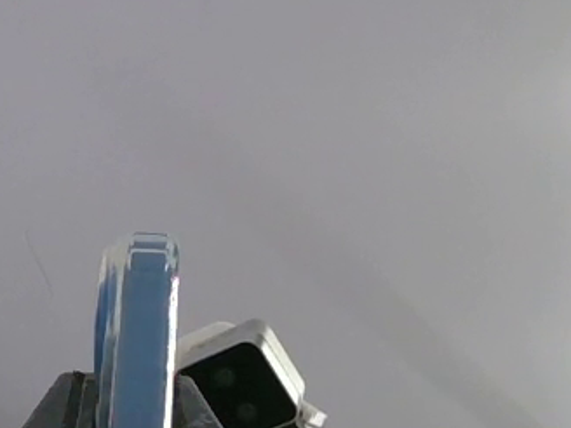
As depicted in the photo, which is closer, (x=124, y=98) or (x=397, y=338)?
(x=124, y=98)

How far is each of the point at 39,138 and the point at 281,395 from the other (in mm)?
468

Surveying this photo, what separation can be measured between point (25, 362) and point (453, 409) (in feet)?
1.589

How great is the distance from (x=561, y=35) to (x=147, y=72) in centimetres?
43.1

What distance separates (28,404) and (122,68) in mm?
347

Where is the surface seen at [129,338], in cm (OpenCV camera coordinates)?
(-2.2, 1.8, 10.5)

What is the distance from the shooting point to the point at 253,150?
0.767 metres

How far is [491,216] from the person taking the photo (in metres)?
0.866

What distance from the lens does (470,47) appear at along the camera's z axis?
0.827 meters

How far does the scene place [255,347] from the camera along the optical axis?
1.036ft

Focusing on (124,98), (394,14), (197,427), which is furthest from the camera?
(394,14)

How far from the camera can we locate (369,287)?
83.2 cm

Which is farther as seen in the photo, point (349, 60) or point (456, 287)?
point (456, 287)

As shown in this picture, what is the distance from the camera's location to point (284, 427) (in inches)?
12.47

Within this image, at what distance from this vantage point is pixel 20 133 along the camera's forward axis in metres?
0.689

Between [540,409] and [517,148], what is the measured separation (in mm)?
306

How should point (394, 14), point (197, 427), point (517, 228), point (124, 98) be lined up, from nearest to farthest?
point (197, 427), point (124, 98), point (394, 14), point (517, 228)

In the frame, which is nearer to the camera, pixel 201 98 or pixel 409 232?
pixel 201 98

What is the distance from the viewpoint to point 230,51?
29.36 inches

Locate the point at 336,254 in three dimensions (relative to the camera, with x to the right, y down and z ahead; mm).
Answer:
(50, 44, 813)

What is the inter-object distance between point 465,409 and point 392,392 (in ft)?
0.313

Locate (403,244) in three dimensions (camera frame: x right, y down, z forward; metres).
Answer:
(0.120, 0.034, 0.836)

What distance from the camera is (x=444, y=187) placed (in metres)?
0.842
